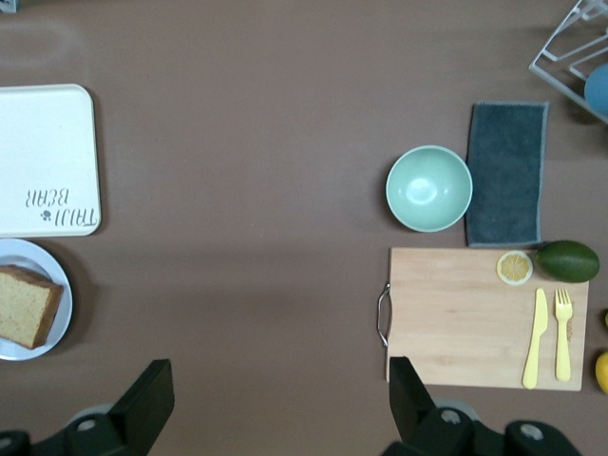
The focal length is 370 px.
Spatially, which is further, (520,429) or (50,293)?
(50,293)

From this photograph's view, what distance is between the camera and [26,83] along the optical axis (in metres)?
0.649

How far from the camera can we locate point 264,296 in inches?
25.63

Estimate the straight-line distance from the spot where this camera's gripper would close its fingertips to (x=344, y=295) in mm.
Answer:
488

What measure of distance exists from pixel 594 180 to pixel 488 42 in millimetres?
287

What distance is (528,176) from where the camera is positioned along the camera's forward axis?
607 millimetres

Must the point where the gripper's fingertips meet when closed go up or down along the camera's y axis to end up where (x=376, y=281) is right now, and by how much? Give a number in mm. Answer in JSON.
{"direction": "down", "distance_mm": 31}

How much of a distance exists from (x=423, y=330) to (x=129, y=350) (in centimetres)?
53.1

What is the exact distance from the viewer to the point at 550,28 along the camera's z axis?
0.591 m

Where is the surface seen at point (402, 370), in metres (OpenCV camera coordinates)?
(0.035, 0.051, 0.133)

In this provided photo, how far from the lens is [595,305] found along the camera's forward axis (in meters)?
0.616

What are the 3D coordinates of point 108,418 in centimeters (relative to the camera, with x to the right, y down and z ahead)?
(-6.0, 5.7, 11.0)

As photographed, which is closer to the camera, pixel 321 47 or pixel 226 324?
pixel 321 47

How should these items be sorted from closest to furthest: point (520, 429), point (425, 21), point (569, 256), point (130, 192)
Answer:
point (520, 429) → point (569, 256) → point (425, 21) → point (130, 192)

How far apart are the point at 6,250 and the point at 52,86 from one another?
30.2 cm

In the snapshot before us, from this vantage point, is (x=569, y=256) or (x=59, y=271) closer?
(x=569, y=256)

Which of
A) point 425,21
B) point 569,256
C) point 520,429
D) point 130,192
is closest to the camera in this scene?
point 520,429

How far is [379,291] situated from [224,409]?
14.07 inches

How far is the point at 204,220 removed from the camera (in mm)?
648

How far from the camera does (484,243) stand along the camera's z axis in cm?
61.7

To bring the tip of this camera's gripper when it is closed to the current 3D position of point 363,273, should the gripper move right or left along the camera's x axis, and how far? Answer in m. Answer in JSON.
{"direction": "right", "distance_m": 0.110}

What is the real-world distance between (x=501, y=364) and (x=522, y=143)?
37.4 centimetres

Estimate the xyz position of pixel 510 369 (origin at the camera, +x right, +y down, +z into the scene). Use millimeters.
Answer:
(350, 239, 624)

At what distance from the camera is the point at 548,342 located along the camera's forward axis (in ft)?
2.023

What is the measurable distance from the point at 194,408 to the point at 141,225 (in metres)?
0.349

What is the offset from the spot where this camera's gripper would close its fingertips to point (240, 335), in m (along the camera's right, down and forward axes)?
(-0.106, 0.131, 0.495)

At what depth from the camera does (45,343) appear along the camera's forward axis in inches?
25.39
